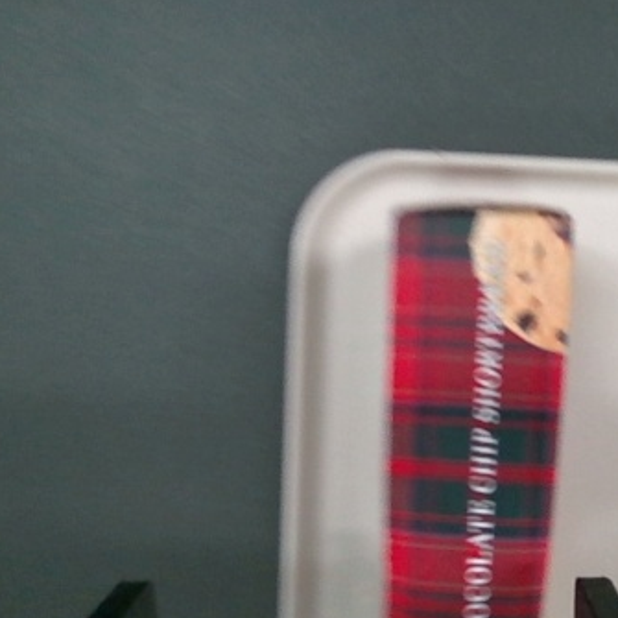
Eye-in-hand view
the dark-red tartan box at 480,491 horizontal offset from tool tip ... Right: 25 mm.
